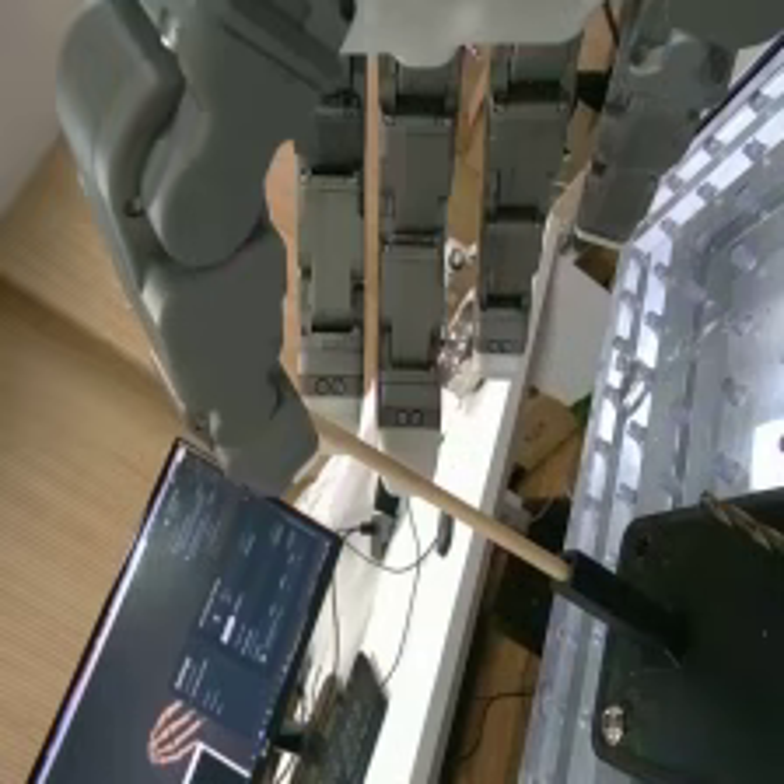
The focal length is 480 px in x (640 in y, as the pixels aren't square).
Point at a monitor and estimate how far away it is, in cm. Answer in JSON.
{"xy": [190, 663], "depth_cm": 77.8}
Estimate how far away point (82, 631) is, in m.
2.249
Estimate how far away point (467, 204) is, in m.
3.456
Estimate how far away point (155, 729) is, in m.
0.755
